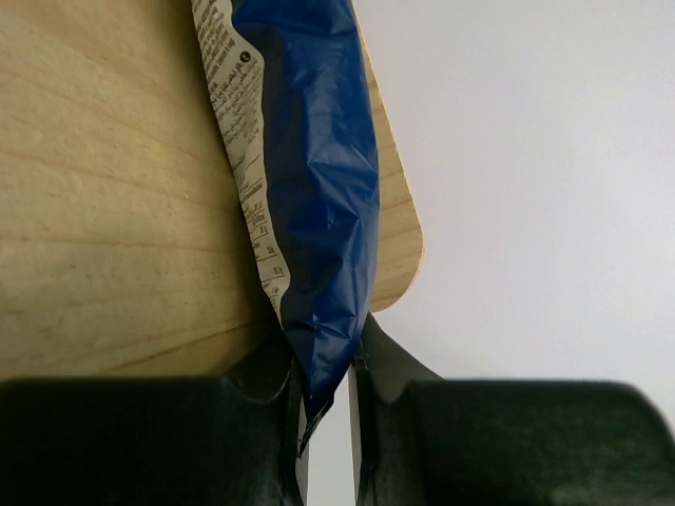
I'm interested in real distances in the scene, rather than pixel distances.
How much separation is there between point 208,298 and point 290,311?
0.070ft

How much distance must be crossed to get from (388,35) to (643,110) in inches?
7.12

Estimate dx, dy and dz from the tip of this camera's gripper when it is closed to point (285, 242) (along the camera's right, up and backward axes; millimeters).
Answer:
(-12, 23, 45)

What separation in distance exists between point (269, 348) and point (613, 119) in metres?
0.299

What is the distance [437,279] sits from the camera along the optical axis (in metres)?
0.341

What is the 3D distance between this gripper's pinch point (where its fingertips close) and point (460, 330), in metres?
0.241

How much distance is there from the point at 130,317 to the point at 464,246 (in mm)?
286

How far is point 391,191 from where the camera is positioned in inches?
8.13

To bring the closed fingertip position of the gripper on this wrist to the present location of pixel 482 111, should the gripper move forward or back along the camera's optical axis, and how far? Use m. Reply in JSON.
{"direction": "forward", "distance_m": 0.137}

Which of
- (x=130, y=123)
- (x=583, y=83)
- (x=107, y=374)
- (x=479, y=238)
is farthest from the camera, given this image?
(x=479, y=238)

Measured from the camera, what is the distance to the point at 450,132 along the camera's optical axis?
29.4 centimetres

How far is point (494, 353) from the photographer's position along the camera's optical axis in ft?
1.199

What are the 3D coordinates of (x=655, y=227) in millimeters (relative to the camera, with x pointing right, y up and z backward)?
(239, 22, -307)

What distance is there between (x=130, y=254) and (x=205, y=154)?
0.051 metres

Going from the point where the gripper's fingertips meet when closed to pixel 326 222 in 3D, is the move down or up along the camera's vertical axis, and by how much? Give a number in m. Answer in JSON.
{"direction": "up", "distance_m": 0.027}

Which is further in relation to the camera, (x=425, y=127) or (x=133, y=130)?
(x=425, y=127)

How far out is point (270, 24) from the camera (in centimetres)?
10.0

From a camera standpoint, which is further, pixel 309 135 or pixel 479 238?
pixel 479 238

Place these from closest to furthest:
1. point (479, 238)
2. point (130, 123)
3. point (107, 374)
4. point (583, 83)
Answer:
point (107, 374)
point (130, 123)
point (583, 83)
point (479, 238)

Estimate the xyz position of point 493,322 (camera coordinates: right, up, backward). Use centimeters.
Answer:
(13.2, -5.6, -35.2)

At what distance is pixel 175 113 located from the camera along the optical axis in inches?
4.44

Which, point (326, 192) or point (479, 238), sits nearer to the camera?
point (326, 192)

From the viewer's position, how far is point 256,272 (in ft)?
0.444

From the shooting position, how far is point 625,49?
10.38 inches

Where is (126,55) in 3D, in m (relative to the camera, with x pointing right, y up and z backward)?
(-0.051, 0.048, -0.098)

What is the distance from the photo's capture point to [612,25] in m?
0.259

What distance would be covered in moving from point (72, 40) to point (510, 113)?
10.75 inches
